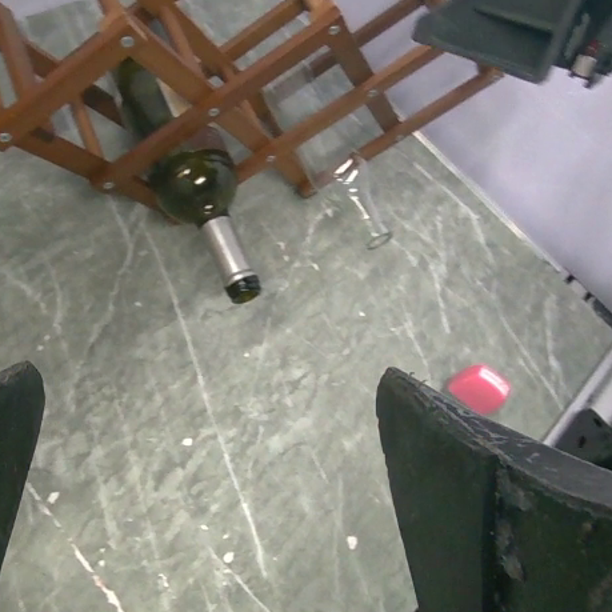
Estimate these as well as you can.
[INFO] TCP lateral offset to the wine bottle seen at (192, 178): left by 2.9 centimetres
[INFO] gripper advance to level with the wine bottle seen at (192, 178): 30.1 centimetres
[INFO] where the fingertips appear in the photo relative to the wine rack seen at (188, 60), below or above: below
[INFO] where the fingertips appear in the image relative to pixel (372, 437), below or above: above
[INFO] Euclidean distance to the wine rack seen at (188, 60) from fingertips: 32.0 centimetres
